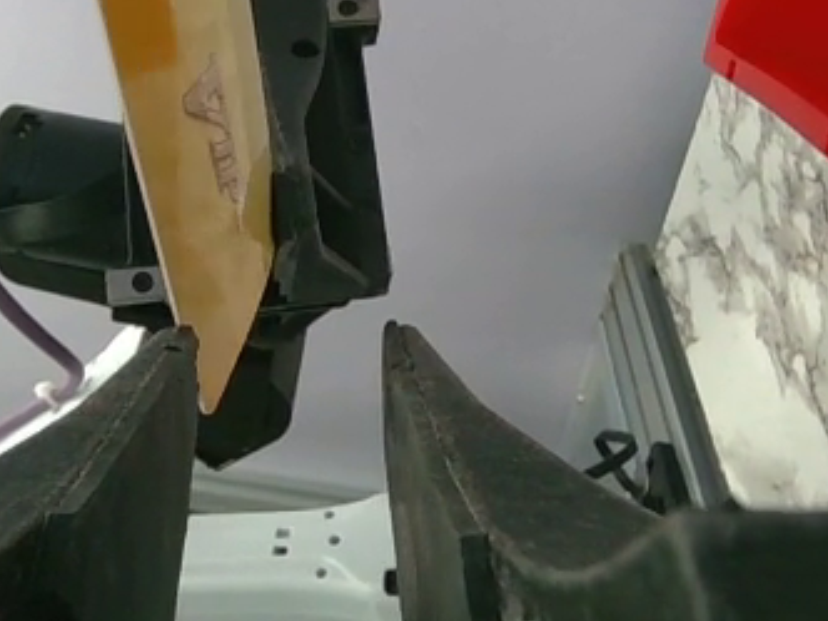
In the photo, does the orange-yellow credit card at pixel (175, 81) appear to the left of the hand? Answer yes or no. yes
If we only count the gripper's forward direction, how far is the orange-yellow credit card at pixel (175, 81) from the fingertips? ~3.1 centimetres
